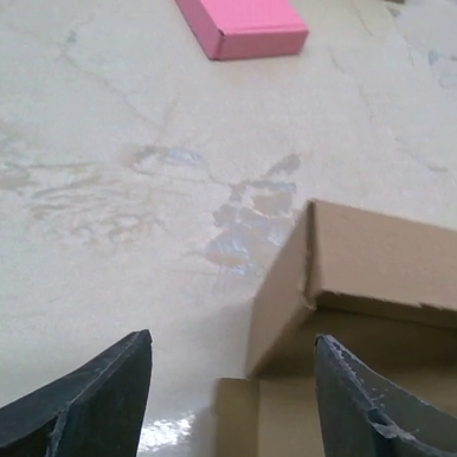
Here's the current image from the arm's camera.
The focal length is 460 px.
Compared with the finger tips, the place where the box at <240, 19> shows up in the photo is higher.
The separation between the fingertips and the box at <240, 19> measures 31 centimeters.
